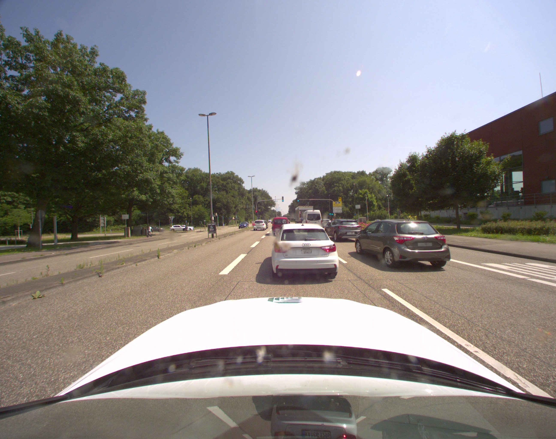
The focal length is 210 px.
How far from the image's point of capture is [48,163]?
52.3 ft

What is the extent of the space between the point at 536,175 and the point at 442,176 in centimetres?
1305

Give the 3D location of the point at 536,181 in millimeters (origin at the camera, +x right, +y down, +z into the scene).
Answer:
(25661, -3645, 20948)

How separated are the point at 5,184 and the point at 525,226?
108ft

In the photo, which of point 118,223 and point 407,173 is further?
point 118,223

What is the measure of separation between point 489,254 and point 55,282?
1435 centimetres

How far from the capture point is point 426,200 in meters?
18.6

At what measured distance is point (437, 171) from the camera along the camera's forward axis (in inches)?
676

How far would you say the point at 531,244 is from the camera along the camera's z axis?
9389 mm

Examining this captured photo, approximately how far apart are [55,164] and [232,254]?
16601mm

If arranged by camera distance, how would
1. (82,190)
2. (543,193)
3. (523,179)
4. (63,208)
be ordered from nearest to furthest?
(82,190) < (543,193) < (523,179) < (63,208)

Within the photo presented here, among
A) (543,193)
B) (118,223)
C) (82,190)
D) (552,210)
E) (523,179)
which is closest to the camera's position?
(82,190)

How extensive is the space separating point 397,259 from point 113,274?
8.23 meters

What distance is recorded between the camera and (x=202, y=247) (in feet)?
38.8

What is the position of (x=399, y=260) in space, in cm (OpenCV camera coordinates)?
(342, 120, 605)

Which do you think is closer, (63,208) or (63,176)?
(63,176)

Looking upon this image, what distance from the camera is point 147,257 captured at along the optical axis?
8002mm

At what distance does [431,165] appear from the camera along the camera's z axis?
18149 mm

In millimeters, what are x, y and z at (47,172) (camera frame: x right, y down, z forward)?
(-16500, -3172, 14614)

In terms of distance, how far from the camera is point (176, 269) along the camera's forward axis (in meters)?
6.60

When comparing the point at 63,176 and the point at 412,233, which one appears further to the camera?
the point at 63,176

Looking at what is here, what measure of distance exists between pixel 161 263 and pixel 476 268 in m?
10.3

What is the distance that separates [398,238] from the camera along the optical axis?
6198mm
